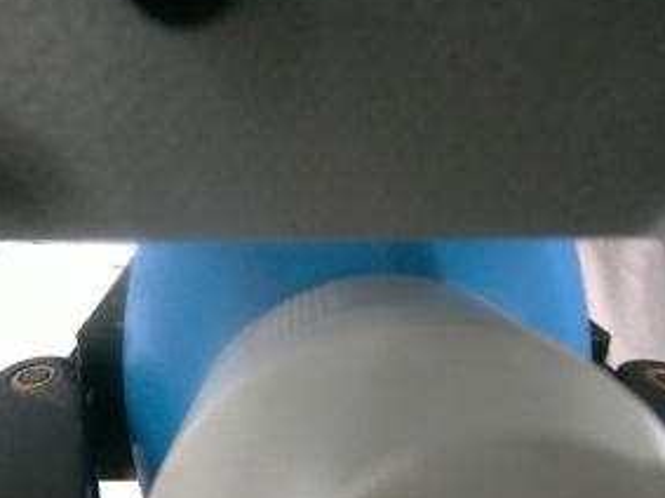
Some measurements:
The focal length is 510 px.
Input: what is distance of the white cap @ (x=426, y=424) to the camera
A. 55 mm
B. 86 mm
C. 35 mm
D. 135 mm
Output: A
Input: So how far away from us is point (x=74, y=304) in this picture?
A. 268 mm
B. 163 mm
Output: A
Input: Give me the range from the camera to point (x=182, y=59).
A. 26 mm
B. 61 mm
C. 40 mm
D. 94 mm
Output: C
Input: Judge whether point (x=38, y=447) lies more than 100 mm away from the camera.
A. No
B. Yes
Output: A
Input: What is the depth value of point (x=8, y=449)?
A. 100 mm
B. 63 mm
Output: B
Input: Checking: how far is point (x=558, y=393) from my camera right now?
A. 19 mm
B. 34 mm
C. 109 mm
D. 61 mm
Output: D
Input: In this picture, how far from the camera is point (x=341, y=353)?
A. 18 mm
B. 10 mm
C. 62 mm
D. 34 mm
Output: C
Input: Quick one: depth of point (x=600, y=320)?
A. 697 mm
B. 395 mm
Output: B
